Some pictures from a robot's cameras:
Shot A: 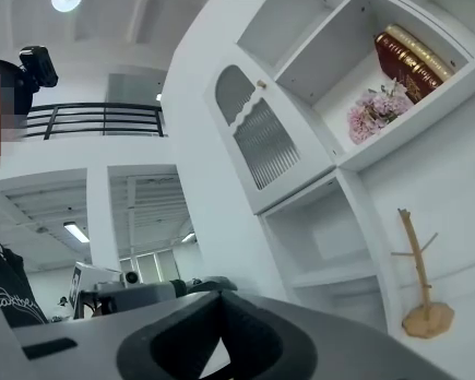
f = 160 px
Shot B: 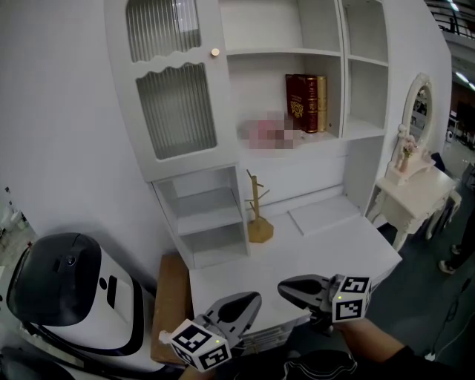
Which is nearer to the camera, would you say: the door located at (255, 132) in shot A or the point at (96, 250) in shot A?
the door located at (255, 132) in shot A
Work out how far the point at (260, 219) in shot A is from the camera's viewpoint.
54.8 cm
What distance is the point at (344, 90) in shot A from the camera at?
50.6 cm
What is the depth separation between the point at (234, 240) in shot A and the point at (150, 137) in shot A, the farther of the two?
80.9 cm
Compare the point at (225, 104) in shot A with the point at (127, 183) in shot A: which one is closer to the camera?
the point at (225, 104) in shot A
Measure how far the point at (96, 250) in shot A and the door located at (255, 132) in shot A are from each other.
142.6 cm
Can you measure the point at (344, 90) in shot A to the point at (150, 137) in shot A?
203.8 cm
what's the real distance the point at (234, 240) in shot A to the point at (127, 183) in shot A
178.3 cm
